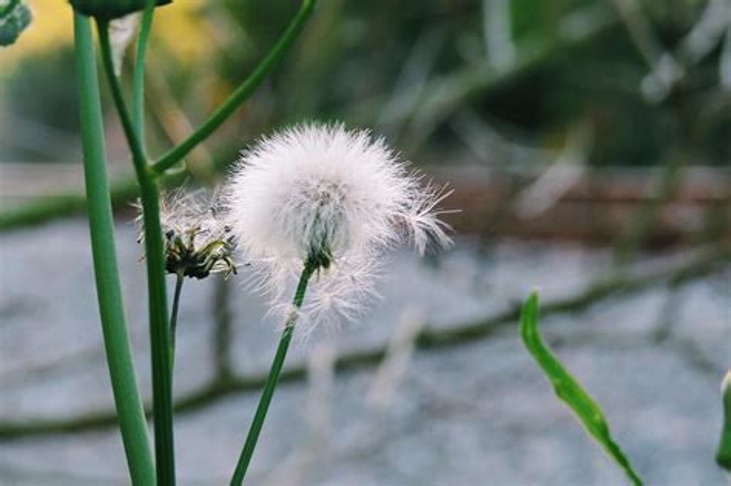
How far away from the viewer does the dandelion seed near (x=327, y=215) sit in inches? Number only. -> 11
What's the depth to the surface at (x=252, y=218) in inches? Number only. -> 12
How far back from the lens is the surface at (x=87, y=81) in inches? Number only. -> 10
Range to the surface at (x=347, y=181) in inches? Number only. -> 12
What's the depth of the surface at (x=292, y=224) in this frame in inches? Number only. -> 11
